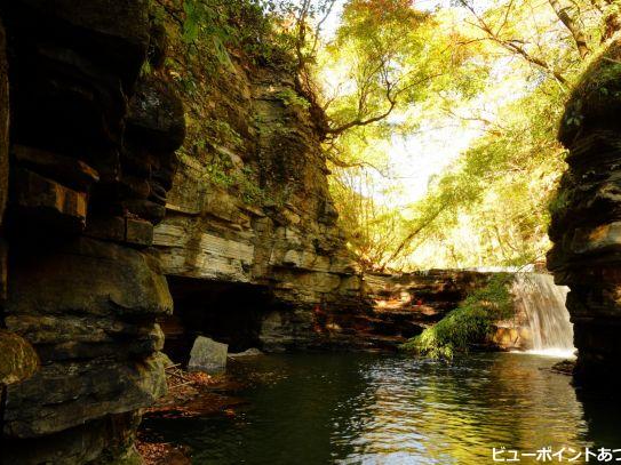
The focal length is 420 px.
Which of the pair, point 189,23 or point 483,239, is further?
point 483,239

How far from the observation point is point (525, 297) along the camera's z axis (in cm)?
2110

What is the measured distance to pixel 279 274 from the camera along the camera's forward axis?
20.2 meters

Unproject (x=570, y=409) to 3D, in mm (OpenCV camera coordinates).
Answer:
(5843, 3991, 9493)

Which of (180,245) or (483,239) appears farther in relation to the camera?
(483,239)

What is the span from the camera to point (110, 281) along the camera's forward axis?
5033 mm

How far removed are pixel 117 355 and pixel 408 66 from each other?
21529mm

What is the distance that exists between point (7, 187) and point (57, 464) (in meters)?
2.91

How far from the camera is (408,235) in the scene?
29551 millimetres

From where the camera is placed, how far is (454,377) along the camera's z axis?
13497 mm

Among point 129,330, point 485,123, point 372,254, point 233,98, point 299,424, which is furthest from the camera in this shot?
point 372,254

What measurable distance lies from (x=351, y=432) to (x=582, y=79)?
10376mm

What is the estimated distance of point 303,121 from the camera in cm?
2291

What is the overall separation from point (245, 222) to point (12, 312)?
1396 centimetres

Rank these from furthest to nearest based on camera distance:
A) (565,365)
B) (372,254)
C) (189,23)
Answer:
(372,254), (565,365), (189,23)

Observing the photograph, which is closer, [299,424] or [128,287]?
[128,287]

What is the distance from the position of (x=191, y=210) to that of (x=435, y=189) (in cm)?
1732

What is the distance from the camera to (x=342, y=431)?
27.2 ft

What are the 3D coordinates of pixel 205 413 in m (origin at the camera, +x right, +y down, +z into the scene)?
(-2.29, 3.93, 9.20)

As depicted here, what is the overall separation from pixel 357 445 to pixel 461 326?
11.8 meters

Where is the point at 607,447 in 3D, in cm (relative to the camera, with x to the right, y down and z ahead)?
(510, 369, 723)

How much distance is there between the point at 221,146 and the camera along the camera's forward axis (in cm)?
1737

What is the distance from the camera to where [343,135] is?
28.1m
